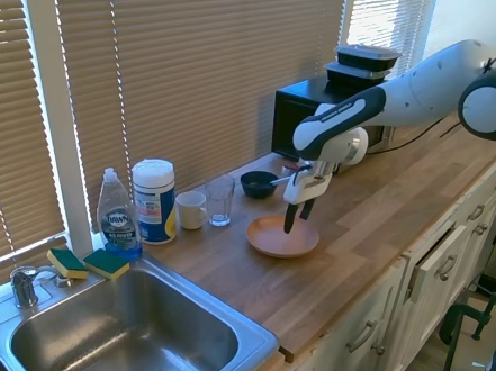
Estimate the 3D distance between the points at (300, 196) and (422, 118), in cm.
36.6
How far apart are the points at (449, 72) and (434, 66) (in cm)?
3.0
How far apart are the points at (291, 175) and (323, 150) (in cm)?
13.7
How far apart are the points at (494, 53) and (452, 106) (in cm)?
9.8
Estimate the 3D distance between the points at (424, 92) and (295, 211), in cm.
45.6
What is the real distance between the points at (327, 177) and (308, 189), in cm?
10.5
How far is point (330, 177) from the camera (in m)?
1.245
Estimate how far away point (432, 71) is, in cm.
78.3
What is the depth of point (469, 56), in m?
0.736
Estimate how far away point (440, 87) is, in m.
0.777
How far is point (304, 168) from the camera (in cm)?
113.0
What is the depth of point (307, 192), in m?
1.175
